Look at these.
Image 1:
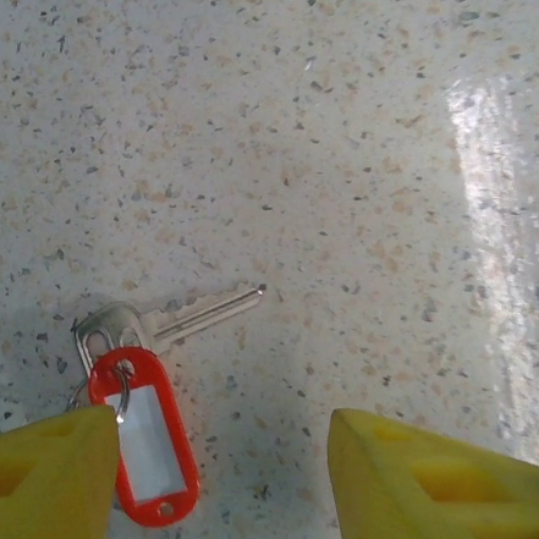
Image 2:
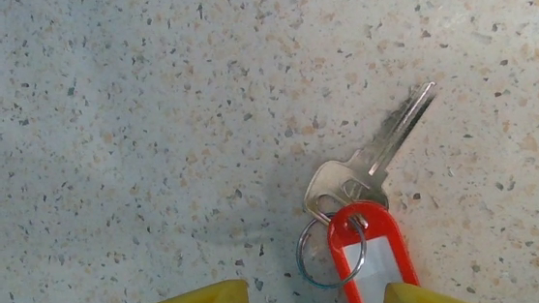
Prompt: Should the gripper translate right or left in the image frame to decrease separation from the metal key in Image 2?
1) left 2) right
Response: 2

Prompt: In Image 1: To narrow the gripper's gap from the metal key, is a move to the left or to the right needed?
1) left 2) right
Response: 1

